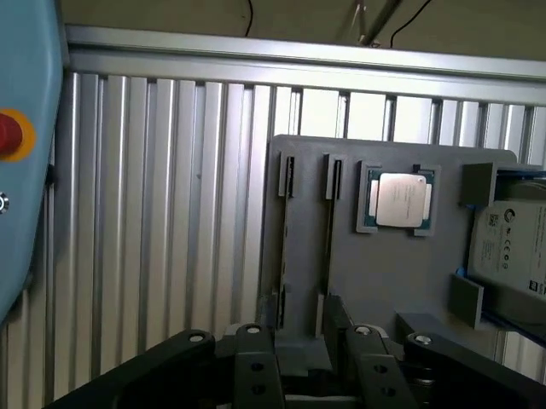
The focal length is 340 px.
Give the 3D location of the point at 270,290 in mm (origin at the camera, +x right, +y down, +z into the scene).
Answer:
(-1, 71, 289)

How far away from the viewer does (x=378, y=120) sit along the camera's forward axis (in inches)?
11.12

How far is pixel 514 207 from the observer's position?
232 millimetres

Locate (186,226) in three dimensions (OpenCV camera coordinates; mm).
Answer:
(-73, 15, 287)

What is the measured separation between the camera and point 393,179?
26.4 centimetres

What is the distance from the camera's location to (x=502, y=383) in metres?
0.078

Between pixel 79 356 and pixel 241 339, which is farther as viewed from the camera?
pixel 79 356

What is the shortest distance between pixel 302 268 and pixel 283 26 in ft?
3.429

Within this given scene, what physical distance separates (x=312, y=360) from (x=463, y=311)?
0.129 metres

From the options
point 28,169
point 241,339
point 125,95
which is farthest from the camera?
point 125,95

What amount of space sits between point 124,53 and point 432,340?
0.298 meters

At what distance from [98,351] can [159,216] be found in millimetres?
133

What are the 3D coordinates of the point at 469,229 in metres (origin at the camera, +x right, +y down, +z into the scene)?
(0.168, 0.018, 0.283)

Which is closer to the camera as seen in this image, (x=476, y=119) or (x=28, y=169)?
(x=28, y=169)

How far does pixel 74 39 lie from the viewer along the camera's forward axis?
27.0 cm

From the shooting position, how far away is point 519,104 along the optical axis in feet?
0.938

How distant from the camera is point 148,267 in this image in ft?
0.952

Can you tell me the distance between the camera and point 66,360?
11.43 inches

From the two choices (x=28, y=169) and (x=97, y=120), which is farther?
(x=97, y=120)

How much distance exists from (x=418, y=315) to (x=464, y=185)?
11.6 centimetres

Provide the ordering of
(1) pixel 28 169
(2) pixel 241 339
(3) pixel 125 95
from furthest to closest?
(3) pixel 125 95 → (1) pixel 28 169 → (2) pixel 241 339

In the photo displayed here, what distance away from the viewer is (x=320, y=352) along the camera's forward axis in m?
0.287

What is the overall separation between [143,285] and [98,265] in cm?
4.3
